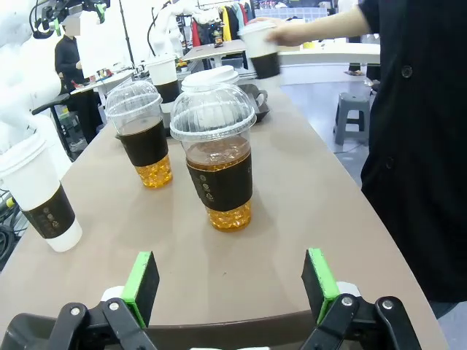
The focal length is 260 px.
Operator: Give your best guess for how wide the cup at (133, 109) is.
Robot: 7.1 cm
